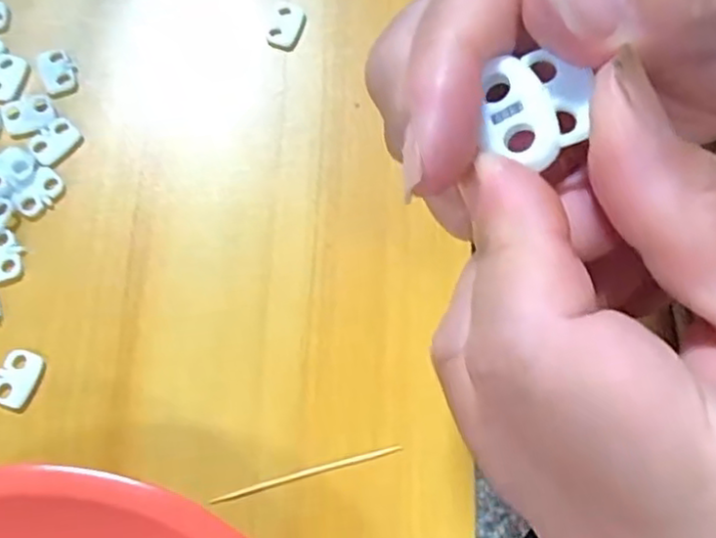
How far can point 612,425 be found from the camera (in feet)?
0.296

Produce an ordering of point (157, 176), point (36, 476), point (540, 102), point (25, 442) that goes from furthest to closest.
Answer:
point (157, 176) > point (25, 442) > point (36, 476) > point (540, 102)

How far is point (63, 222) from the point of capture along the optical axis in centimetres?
24.4

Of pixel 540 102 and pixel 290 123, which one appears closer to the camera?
pixel 540 102

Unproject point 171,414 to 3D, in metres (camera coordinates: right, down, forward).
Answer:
(-0.061, 0.048, 0.225)

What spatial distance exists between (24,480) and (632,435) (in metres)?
0.174

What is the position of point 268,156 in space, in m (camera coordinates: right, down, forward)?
(-0.033, -0.041, 0.250)

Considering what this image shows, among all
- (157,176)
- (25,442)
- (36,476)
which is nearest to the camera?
(36,476)

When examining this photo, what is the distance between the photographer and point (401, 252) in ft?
0.800

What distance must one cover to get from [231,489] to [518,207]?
0.504ft

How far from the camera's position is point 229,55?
261 mm

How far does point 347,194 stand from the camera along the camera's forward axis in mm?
248

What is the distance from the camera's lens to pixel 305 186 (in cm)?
24.7

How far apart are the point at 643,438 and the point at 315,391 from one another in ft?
0.490

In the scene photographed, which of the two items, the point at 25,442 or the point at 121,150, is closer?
the point at 25,442

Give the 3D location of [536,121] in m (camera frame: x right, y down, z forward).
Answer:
(0.031, -0.025, 0.118)

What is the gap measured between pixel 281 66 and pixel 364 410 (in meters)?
0.134

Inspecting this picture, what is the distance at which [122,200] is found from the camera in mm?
244

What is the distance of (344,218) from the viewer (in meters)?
0.246

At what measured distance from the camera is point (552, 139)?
0.118 m

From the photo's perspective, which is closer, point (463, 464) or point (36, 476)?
point (36, 476)

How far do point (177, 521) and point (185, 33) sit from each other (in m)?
0.178

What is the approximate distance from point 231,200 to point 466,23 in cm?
14.4
